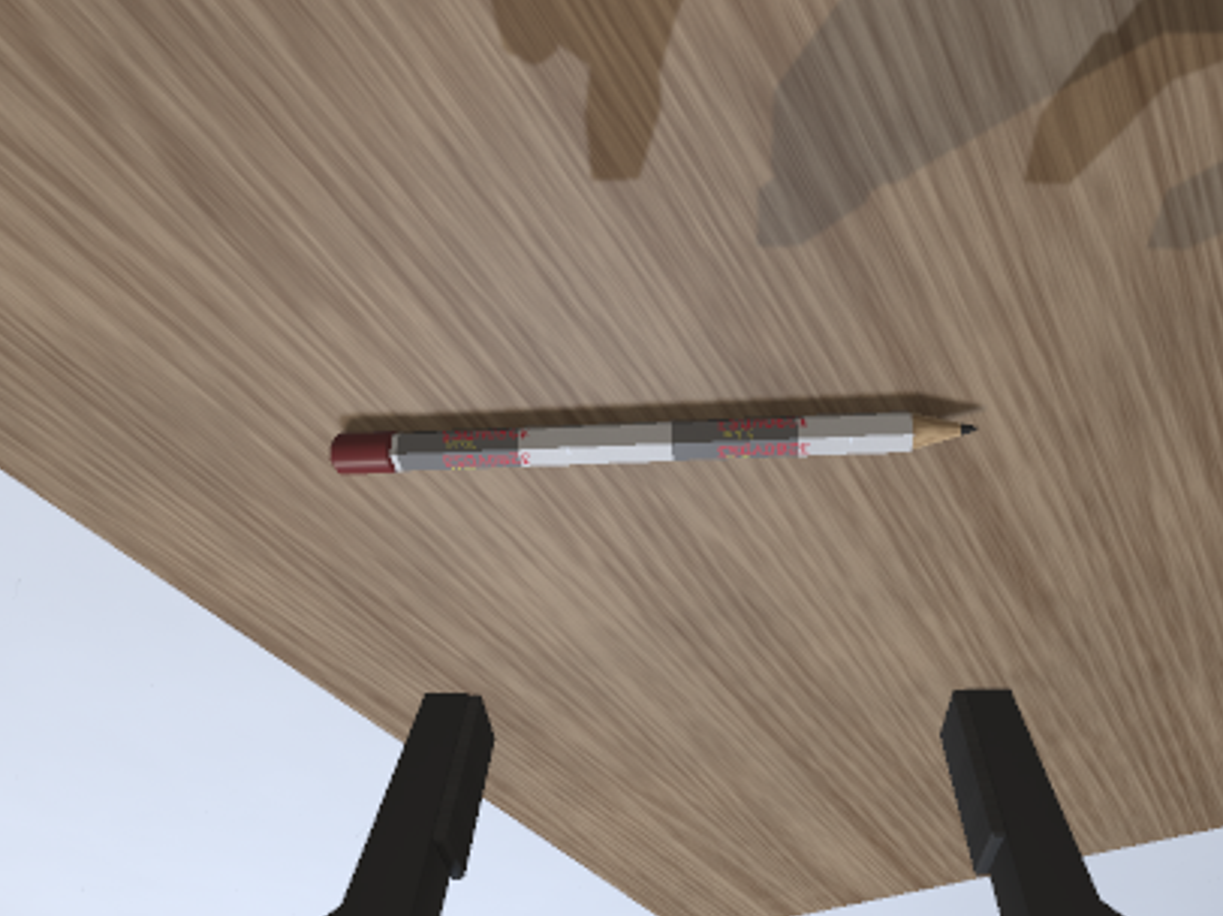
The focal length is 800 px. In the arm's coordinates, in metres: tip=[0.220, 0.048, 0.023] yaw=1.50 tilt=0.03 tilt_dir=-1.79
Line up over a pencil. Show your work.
Pencil: pixel (640, 441)
Going straight down, the gripper lands at: (722, 376)
Offset right in the image ~ -0.018 m
Offset up in the image ~ -0.011 m
Image right, in the arm's axes = (cos(yaw), sin(yaw)) = (cos(1.50), sin(1.50)) = (0.071, 0.997)
Image up, in the arm's axes = (-sin(yaw), cos(yaw)) = (-0.997, 0.071)
Move = offset right * image right + offset up * image up = -0.018 * (0.071, 0.997) + (-0.011) * (-0.997, 0.071) = (0.010, -0.019) m
New position = tip + move = (0.220, 0.048) + (0.010, -0.019) = (0.230, 0.029) m
Distance to move = sqrt(0.010**2 + (-0.019)**2) = 0.021 m
Lined up before moving (within 0.02 m)? 0.021 >= 0.02, so no
